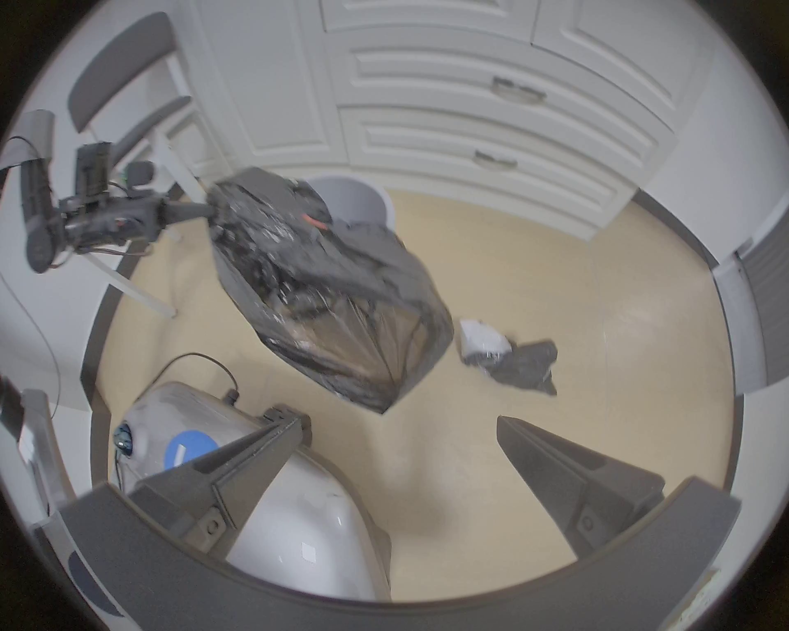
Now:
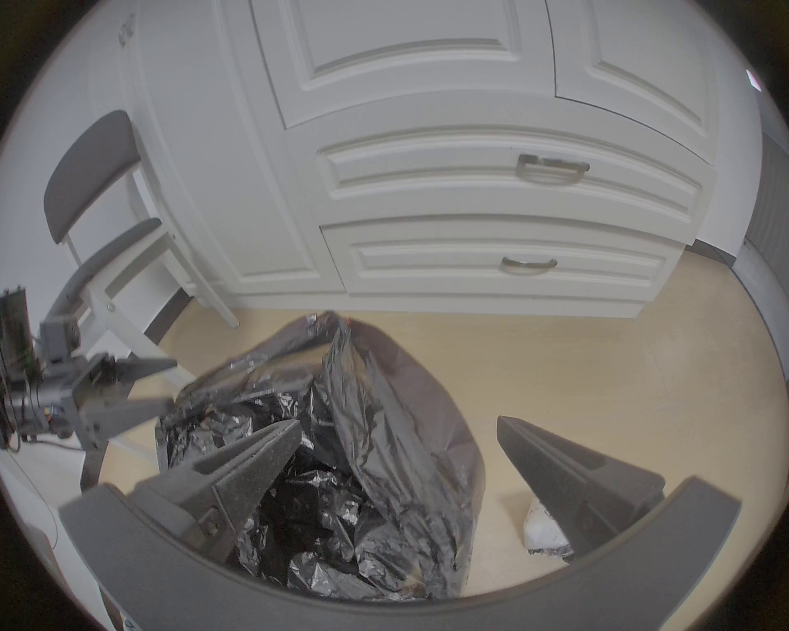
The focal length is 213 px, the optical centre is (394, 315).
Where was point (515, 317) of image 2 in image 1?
[483, 206]
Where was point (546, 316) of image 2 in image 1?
[509, 212]
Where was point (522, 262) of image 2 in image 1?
[490, 156]
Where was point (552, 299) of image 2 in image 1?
[514, 197]
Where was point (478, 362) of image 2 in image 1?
[445, 229]
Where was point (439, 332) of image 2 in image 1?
[420, 205]
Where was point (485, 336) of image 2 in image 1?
[455, 213]
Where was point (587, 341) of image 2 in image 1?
[538, 238]
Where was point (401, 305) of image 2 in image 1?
[392, 180]
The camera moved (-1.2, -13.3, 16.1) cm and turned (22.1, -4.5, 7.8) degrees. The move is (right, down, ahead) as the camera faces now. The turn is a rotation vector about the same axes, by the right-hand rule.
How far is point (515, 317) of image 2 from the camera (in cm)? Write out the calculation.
Same point in image 1: (483, 206)
Lens distortion: too large to triangulate
Depth by eye ≈ 47.9 cm
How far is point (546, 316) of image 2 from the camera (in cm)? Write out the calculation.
Same point in image 1: (509, 212)
Lens distortion: too large to triangulate
Depth by eye ≈ 46.3 cm
